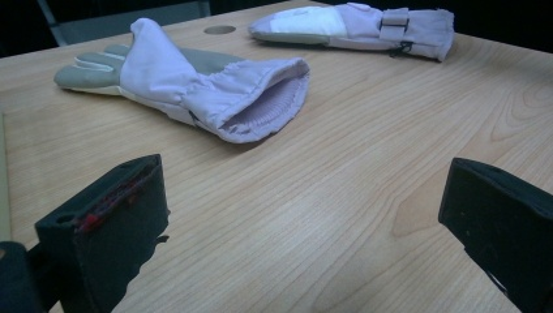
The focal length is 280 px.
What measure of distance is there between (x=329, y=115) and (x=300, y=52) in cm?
14.9

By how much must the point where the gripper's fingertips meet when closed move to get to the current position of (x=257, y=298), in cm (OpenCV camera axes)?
(-1.8, 5.5, 1.1)

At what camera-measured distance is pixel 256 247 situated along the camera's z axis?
0.144 m

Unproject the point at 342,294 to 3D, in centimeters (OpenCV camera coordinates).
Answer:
(2.9, 6.1, 12.5)

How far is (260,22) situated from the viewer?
369 mm

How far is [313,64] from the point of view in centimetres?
32.7

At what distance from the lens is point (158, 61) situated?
235mm

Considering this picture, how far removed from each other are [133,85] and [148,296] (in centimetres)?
17.7

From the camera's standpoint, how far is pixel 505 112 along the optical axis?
0.771ft

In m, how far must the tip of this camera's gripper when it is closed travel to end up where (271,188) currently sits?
0.065

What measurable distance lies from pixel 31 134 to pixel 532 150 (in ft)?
1.241

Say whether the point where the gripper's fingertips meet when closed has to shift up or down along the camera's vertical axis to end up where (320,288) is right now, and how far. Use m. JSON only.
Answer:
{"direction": "down", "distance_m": 0.052}

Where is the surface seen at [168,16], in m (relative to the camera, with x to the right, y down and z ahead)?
(-0.405, -0.528, 1.057)

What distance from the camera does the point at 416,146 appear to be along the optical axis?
20.5cm

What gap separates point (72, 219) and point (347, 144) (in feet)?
0.596

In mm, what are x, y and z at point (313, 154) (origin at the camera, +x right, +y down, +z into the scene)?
(26, -2, 201)

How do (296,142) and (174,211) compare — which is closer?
(174,211)

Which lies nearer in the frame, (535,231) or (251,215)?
(535,231)

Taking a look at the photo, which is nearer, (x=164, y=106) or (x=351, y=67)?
(x=164, y=106)

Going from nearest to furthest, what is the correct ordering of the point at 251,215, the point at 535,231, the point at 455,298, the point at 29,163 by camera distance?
the point at 535,231, the point at 455,298, the point at 251,215, the point at 29,163

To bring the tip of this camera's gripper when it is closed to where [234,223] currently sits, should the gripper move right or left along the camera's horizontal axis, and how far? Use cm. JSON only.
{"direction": "left", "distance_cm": 3.3}

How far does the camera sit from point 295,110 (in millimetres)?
238

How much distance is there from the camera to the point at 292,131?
0.733 feet

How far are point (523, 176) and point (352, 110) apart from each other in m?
0.125

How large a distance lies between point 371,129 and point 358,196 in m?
0.074

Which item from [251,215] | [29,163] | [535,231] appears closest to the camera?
[535,231]

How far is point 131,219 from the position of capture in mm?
69
